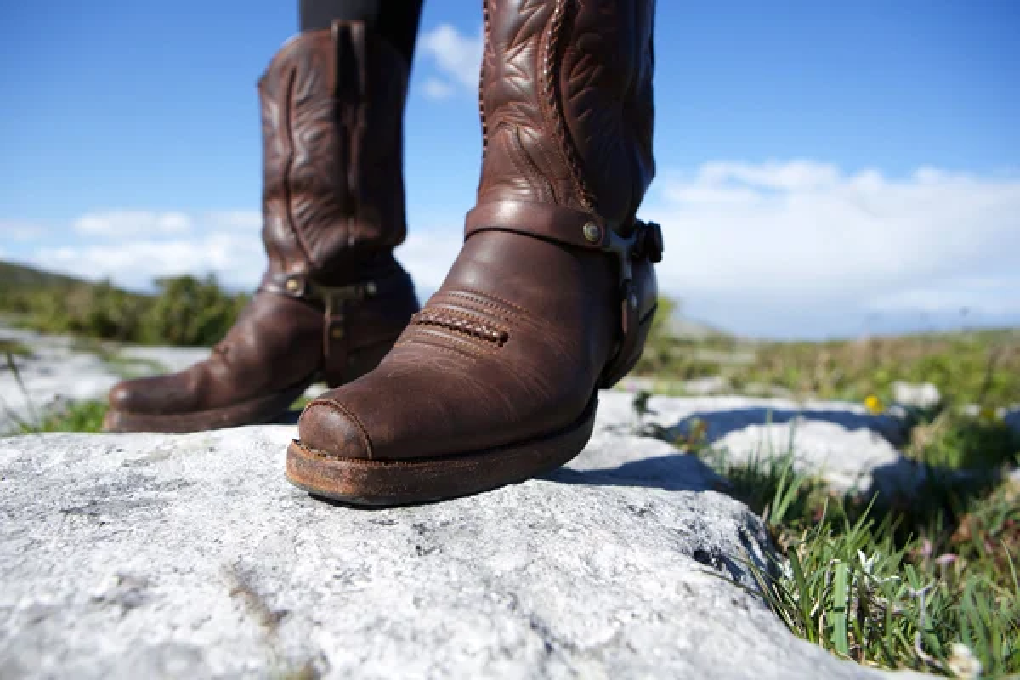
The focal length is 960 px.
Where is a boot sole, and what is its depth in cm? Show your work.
Pixel: (436, 468)
Opposite edges: (289, 481), (585, 444)
Apparent size = sqrt((585 - 289)^2 + (481 - 444)^2) = 298 px
True size: about 16.5 cm
Distance = focal length * true size / apparent size = 960 * 16.5 / 298 = 53.2 cm
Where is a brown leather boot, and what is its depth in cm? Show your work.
Pixel: (308, 243)
Opposite edges: (237, 424), (383, 43)
Apparent size = sqrt((383 - 237)^2 + (424 - 43)^2) = 408 px
True size: about 35.0 cm
Distance = focal length * true size / apparent size = 960 * 35.0 / 408 = 82.4 cm
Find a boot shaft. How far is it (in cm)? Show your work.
Pixel: (334, 152)
Opposite edges: (327, 281), (340, 22)
Apparent size = sqrt((340 - 327)^2 + (281 - 22)^2) = 259 px
True size: about 22.3 cm
Distance = focal length * true size / apparent size = 960 * 22.3 / 259 = 82.7 cm
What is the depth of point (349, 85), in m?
0.82
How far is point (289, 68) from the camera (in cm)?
82.9
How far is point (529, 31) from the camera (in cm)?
60.0
